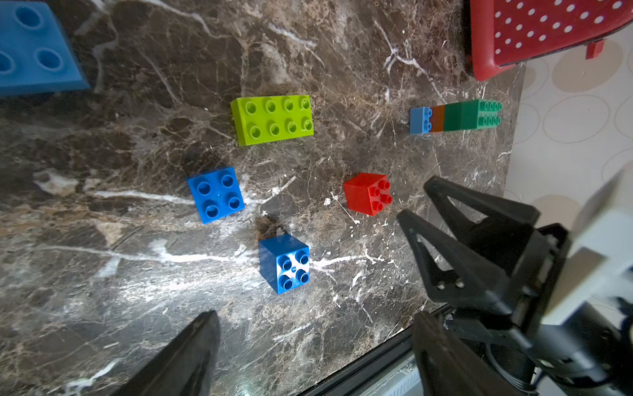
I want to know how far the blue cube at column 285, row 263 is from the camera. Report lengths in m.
0.175 metres
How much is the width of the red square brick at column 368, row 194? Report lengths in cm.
4.9 centimetres
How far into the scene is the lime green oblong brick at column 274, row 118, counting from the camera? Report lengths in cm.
17.6 centimetres
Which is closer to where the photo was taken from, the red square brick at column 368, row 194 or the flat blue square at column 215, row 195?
the flat blue square
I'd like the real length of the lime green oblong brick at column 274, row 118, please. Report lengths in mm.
66 millimetres
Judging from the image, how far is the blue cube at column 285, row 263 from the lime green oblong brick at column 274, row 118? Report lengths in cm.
10.7 centimetres
